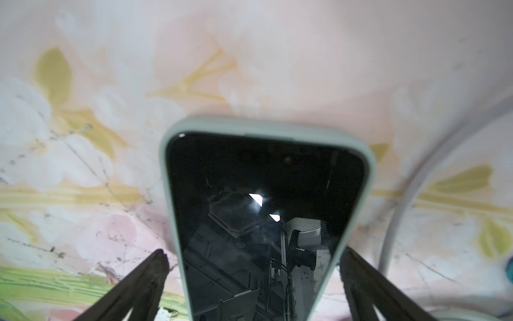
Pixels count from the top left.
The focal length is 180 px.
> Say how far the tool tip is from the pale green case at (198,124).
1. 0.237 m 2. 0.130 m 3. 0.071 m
3.
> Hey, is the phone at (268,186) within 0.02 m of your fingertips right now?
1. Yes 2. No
2.
